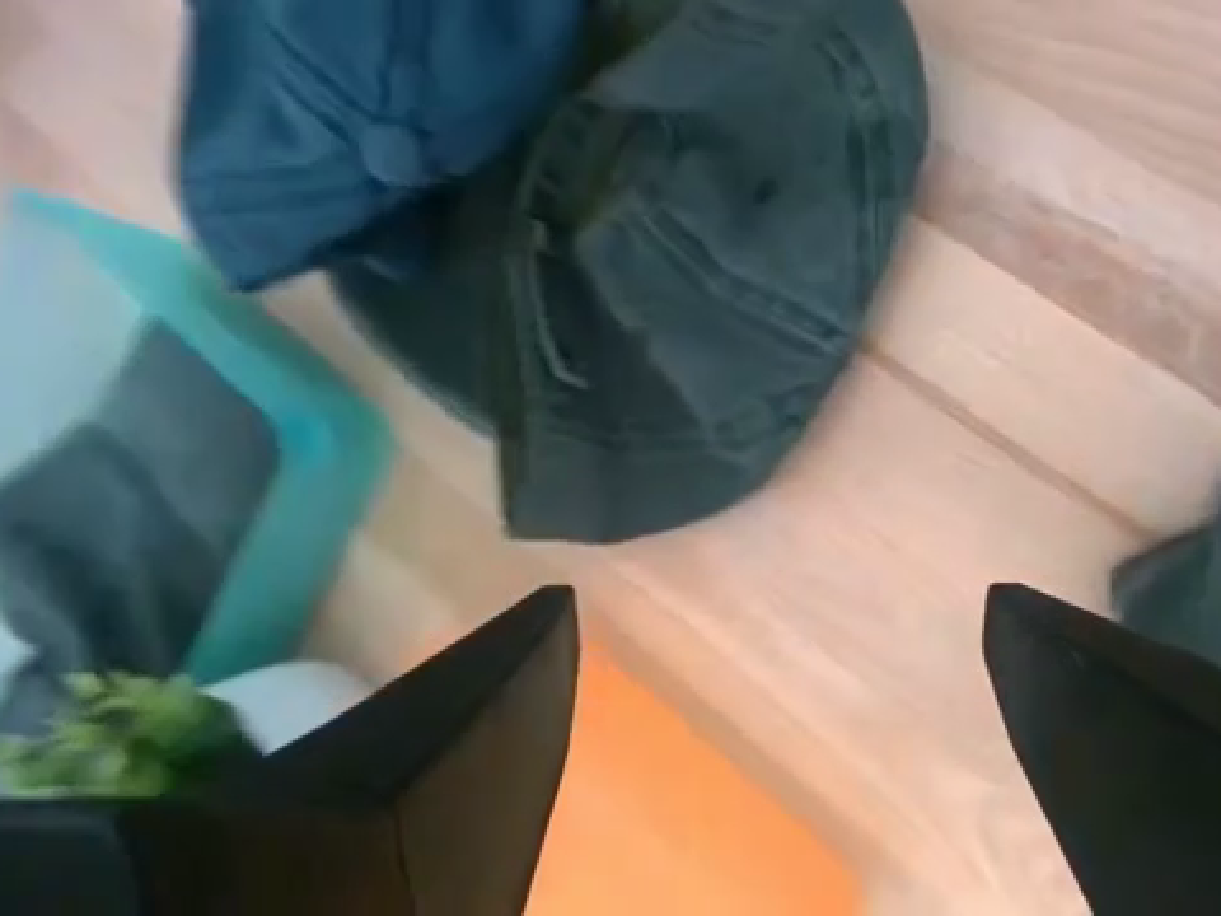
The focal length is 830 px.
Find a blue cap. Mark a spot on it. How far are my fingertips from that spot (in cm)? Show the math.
Where the fingertips would meet: pixel (772, 611), depth ≈ 11.0 cm
Blue cap: pixel (359, 103), depth ≈ 23.2 cm
Ahead = object depth - fingertip depth = 23.2 - 11.0 = 12.2 cm
Right of the fingertips ≈ -10.5 cm
Down from the fingertips ≈ -12.2 cm
Total distance = √(ahead² + right² + down²) = √(12.2² + (-10.5)² + (-12.2)²) = 20.2 cm
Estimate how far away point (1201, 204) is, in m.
0.239
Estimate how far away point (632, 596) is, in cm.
32.2
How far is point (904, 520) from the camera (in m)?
0.280
